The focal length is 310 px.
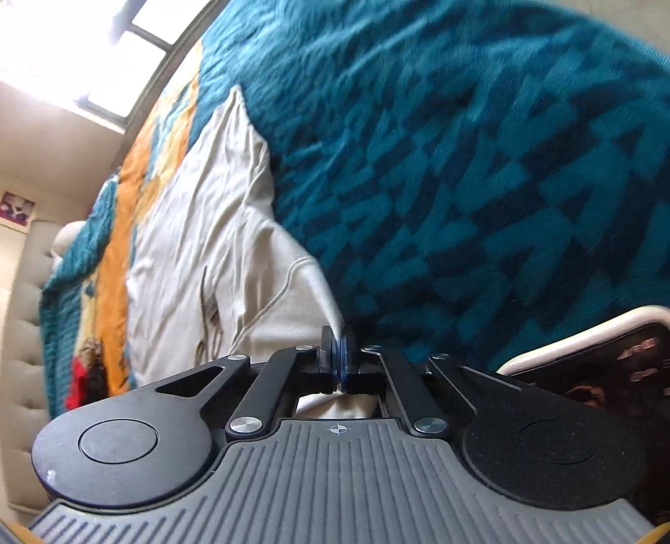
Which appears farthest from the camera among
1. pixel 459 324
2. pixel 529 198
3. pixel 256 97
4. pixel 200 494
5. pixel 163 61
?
pixel 163 61

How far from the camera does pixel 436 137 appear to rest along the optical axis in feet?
0.452

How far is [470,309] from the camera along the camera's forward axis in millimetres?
118

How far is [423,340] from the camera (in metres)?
0.131

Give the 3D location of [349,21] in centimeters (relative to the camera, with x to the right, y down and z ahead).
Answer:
(0.6, -21.9, 22.0)

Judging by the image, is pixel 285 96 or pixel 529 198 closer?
pixel 529 198

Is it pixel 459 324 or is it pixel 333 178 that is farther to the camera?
pixel 333 178

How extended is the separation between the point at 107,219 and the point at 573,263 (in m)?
1.551

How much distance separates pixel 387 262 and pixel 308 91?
0.191m

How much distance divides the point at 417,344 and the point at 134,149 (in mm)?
1574

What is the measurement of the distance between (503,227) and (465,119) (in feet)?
0.178

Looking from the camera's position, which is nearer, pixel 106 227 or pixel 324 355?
pixel 324 355

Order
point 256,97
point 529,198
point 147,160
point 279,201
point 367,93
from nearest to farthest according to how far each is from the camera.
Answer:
point 529,198, point 367,93, point 279,201, point 256,97, point 147,160

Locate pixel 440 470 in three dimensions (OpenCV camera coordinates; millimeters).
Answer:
(17, 36, 43)

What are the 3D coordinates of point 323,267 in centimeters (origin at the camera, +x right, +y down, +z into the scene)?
(-1.1, 0.2, 18.5)

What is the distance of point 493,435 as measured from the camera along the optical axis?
0.050 meters

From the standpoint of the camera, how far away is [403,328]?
5.51 inches

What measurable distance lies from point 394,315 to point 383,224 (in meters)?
0.049

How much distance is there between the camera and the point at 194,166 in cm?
41.8

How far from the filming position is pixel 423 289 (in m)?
0.137

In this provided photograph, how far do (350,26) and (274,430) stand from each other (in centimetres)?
28.5

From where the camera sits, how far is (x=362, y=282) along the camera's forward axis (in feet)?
0.533

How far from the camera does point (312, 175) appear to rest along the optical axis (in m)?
0.222
